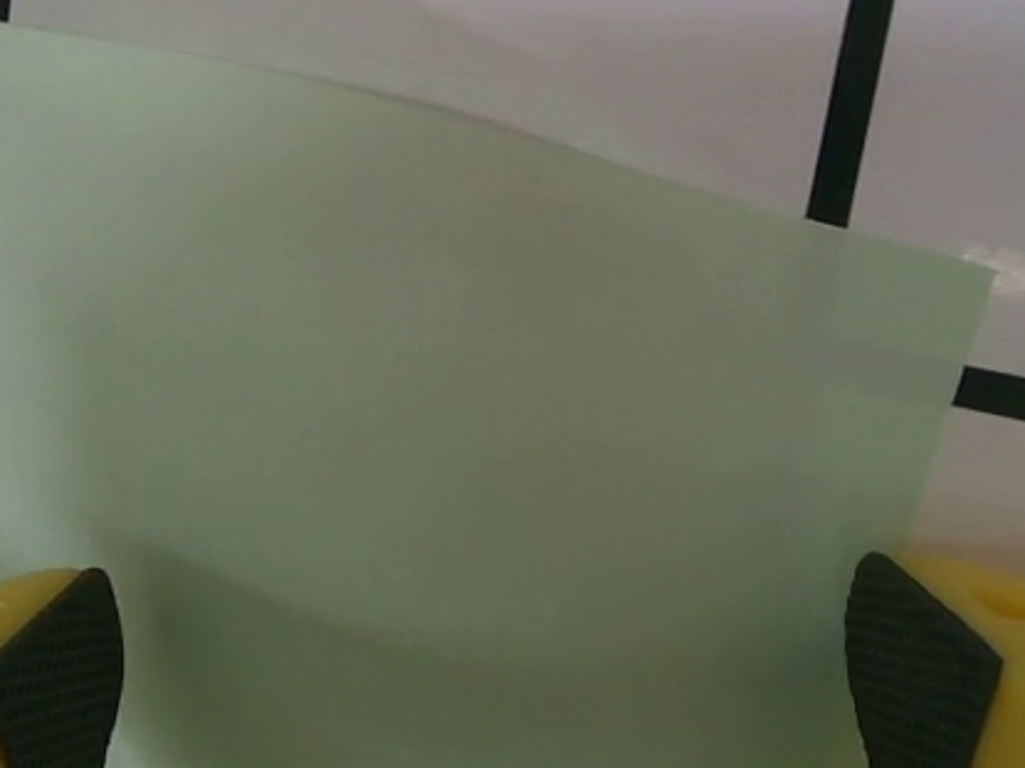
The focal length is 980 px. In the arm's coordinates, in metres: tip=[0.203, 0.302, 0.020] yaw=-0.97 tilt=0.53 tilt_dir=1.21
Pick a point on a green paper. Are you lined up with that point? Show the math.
Green paper: pixel (477, 393)
Where the gripper would land: (514, 572)
Gap right in the picture ≈ -0.003 m
Gap up in the picture ≈ 0.019 m
Picture right, in the arm's axes = (cos(yaw), sin(yaw)) = (cos(-0.97), sin(-0.97)) = (0.565, -0.825)
Picture up, in the arm's axes = (-sin(yaw), cos(yaw)) = (0.825, 0.565)
Move = gap right × picture right + gap up × picture up = -0.003 × (0.565, -0.825) + 0.019 × (0.825, 0.565) = (0.014, 0.013) m
Goal = tip + move = (0.203, 0.302) + (0.014, 0.013) = (0.217, 0.315) m
Distance to move = √(0.014² + 0.013²) = 0.019 m
Lined up (within 0.02 m)? 0.019 < 0.02, so yes
